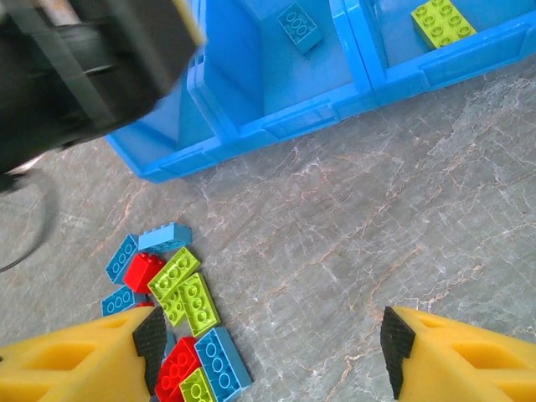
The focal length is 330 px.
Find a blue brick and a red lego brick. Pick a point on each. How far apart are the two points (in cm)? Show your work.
Blue brick: at (228, 376), depth ~ 31.0 cm
Red lego brick: at (146, 265), depth ~ 40.1 cm
Offset across the image ~ 14.2 cm
Depth offset = 40.1 - 31.0 = 9.1 cm
Distance = sqrt(offset across the image**2 + depth offset**2) = sqrt(14.2**2 + 9.1**2) = 16.9 cm
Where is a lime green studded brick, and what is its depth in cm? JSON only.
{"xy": [441, 25], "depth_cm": 30.2}
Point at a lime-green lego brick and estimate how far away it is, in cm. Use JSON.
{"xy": [202, 313], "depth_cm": 36.3}
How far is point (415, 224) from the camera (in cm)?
28.4
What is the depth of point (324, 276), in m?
0.313
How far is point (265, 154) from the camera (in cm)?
39.6
